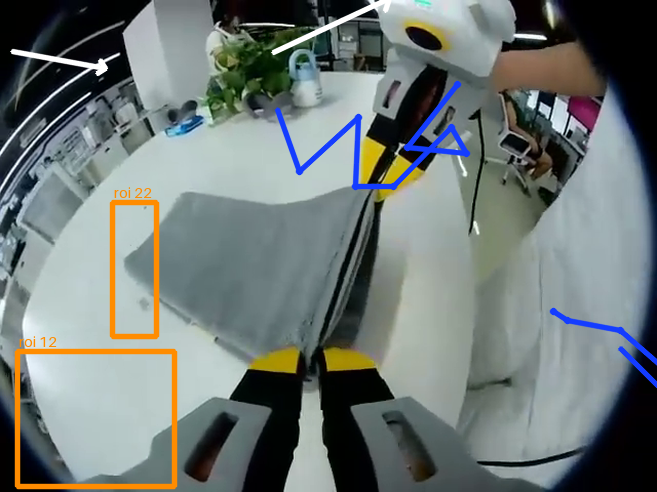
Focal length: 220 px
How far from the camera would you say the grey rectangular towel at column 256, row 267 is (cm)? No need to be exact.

24 cm.

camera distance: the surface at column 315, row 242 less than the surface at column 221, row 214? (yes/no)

Yes.

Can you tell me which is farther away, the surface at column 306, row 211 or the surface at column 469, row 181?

The surface at column 469, row 181.

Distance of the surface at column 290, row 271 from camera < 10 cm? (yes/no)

No.

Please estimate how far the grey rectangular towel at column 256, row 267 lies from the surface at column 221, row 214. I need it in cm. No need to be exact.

11 cm.

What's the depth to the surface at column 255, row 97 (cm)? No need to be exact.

55 cm.

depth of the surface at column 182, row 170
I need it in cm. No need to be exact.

42 cm.

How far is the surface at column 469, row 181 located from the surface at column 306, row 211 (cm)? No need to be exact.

212 cm.

